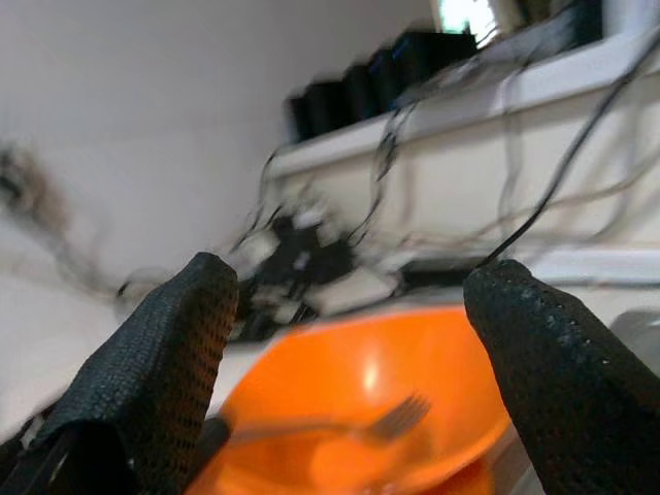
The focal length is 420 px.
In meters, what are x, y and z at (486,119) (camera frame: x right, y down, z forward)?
(0.179, -0.144, 0.469)

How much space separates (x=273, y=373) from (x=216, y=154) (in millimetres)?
598

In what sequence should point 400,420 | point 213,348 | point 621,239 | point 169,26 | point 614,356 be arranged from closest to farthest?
1. point 614,356
2. point 213,348
3. point 400,420
4. point 621,239
5. point 169,26

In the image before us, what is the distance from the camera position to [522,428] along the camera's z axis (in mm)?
75

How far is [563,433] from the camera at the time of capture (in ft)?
0.211

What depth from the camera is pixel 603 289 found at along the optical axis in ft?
1.376

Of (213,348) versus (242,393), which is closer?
(213,348)

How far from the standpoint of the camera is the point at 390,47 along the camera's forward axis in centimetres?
62.1

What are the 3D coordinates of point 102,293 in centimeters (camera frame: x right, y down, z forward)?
(-39.6, 8.5, 71.2)

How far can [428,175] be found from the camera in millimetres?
586

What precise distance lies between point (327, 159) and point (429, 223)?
23.4cm

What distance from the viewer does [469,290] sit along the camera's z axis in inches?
3.89

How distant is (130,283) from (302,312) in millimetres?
372

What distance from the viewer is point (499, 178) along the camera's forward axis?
19.60 inches

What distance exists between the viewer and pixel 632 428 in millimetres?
54

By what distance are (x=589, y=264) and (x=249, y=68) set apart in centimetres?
72.5

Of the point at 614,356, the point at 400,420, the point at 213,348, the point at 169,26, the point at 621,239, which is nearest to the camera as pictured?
the point at 614,356

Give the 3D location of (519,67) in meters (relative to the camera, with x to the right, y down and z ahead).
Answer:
(0.199, -0.186, 0.428)

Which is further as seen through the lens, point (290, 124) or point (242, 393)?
point (290, 124)

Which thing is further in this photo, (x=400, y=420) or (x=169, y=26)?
(x=169, y=26)

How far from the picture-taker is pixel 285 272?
0.694m

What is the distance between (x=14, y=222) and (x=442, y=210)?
65.6cm

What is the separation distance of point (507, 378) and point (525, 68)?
43.3cm
